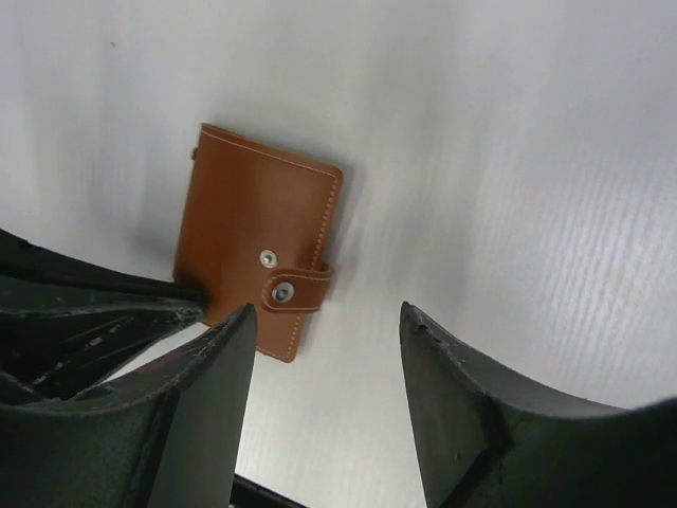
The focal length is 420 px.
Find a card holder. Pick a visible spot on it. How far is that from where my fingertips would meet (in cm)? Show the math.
Where the fingertips would meet: at (328, 313), depth ~ 14.9 cm
Card holder: at (261, 201), depth ~ 19.7 cm
Forward = object depth - fingertip depth = 19.7 - 14.9 = 4.8 cm
Right of the fingertips ~ -3.3 cm
Down from the fingertips ~ -4.7 cm
Total distance = sqrt(forward**2 + right**2 + down**2) = sqrt(4.8**2 + (-3.3)**2 + (-4.7)**2) = 7.5 cm
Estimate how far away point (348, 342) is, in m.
0.209
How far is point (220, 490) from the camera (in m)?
0.102
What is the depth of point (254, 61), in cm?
19.8
